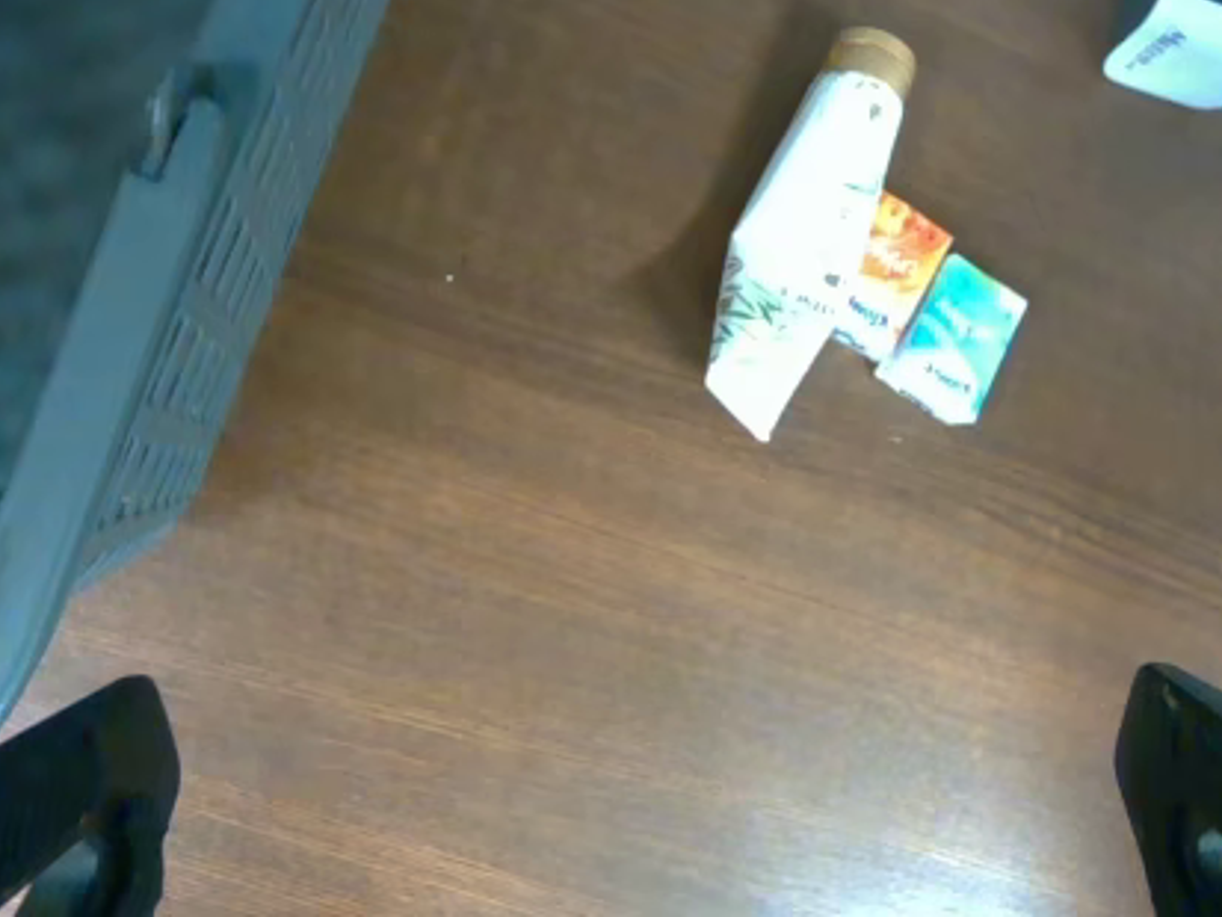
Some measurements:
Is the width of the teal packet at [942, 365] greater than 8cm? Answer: no
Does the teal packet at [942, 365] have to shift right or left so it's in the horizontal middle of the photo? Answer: left
